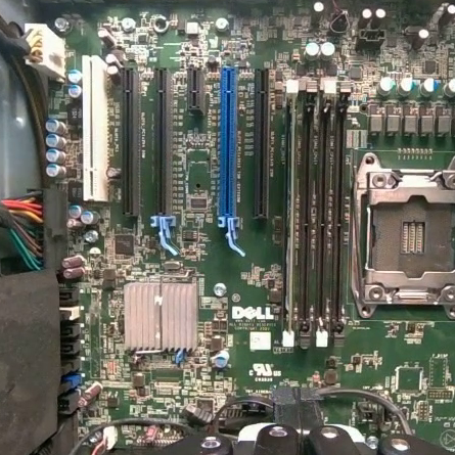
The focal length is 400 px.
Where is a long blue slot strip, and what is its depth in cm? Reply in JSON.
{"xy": [228, 220], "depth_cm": 24.3}
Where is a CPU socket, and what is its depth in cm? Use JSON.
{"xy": [414, 224], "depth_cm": 25.2}
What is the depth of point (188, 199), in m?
0.255
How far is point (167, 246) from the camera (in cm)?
24.1
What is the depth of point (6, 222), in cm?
20.7
